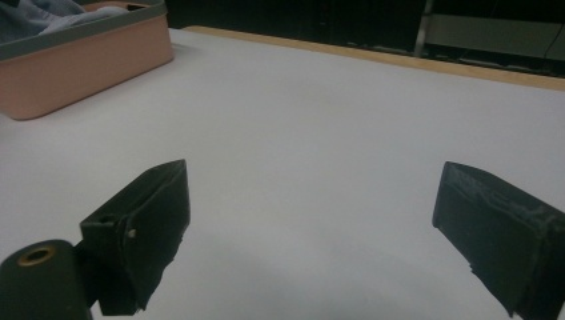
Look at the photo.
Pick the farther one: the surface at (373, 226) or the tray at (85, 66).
the tray at (85, 66)
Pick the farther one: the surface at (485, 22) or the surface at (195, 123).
the surface at (485, 22)
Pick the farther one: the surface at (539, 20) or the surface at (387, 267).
the surface at (539, 20)
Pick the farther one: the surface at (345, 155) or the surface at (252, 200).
the surface at (345, 155)
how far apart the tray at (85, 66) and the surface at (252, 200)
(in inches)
It's about 12.5 inches.
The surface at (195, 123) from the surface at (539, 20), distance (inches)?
Roughly 66.1 inches.
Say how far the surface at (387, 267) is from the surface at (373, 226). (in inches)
~1.3 inches
